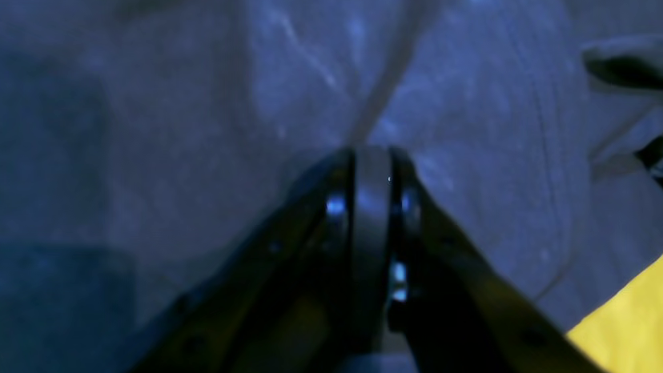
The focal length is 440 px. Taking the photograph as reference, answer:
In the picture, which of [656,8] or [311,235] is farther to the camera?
[656,8]

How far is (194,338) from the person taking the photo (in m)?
0.066

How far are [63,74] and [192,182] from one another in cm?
3.6

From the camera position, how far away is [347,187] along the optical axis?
104 millimetres

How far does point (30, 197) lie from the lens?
0.323 ft

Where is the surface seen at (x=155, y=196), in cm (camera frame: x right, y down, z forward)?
(-4.3, 0.3, 11.1)

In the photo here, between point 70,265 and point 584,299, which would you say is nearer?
point 70,265

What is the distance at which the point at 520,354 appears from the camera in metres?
0.061

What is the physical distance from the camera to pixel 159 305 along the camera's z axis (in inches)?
4.24

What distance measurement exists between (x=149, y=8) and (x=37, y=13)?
2.3 centimetres

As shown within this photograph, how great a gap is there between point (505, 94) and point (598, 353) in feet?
0.425

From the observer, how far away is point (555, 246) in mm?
150

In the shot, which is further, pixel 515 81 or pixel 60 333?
pixel 515 81

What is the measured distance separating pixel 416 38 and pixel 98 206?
10.8 centimetres

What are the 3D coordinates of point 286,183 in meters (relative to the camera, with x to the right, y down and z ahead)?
(-0.012, -0.001, 0.122)

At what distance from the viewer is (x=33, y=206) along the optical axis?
0.098 metres

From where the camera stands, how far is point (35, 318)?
0.315ft

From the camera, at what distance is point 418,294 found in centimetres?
9.1

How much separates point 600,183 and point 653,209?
0.046 metres

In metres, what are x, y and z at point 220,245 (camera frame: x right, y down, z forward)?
(-0.029, 0.016, 0.117)

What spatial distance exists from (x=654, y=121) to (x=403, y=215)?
0.181 meters

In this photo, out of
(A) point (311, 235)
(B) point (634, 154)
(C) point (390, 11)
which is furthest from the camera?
(B) point (634, 154)

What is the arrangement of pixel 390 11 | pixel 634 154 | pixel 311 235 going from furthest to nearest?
pixel 634 154 → pixel 390 11 → pixel 311 235
